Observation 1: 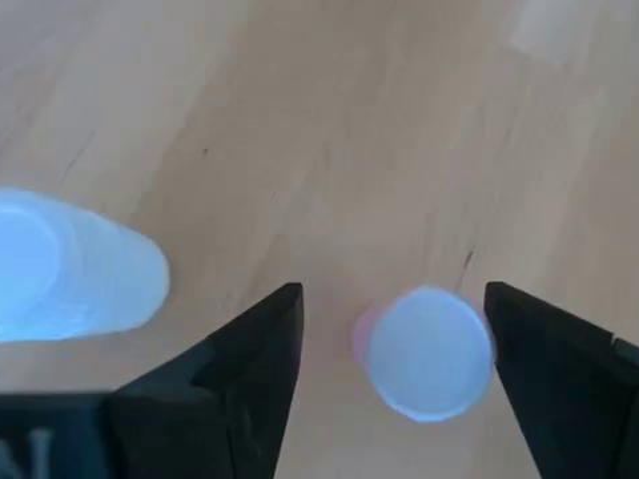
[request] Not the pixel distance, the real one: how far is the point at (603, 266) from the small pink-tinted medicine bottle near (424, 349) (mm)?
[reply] Roughly 111 millimeters in a straight line.
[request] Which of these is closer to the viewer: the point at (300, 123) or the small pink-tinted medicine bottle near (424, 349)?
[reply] The small pink-tinted medicine bottle near (424, 349), it seems.
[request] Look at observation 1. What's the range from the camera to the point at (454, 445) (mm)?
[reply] 142 millimeters, roughly.
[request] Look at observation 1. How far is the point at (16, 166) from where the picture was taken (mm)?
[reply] Roughly 157 millimeters.
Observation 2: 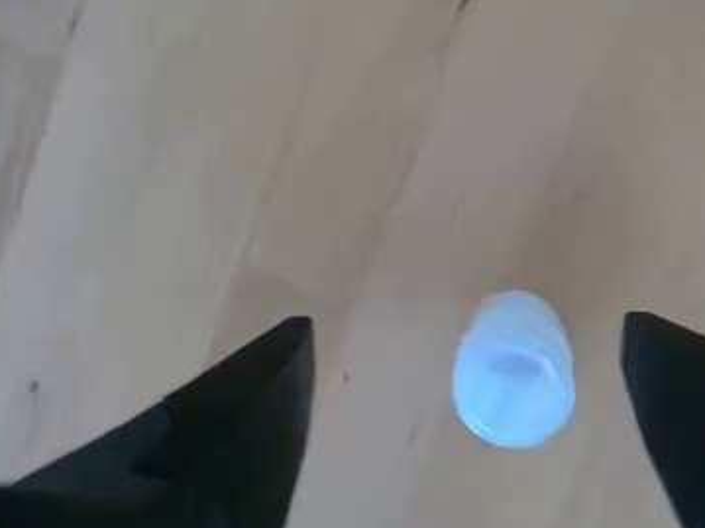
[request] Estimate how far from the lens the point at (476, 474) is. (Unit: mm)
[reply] 227 millimeters or so.
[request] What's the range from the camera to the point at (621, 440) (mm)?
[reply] The depth is 211 millimeters.
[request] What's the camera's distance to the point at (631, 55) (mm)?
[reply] Close to 196 millimeters.
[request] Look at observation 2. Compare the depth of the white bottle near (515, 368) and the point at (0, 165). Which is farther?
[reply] The farther one is the point at (0, 165).
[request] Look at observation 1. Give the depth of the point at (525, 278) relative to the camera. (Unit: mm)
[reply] Maybe 153 millimeters.
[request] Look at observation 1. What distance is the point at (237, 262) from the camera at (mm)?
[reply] Maybe 152 millimeters.
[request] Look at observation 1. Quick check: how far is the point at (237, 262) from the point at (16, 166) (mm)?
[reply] Roughly 84 millimeters.
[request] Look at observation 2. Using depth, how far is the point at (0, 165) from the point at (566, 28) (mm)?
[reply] About 226 millimeters.
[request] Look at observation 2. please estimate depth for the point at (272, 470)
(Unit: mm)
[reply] The point at (272, 470) sits about 80 millimeters away.
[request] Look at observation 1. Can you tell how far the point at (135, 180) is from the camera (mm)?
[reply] Roughly 157 millimeters from the viewpoint.
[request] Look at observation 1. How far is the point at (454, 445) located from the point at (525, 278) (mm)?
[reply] It comes to 64 millimeters.
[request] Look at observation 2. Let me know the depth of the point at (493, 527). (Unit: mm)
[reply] That's 228 millimeters.
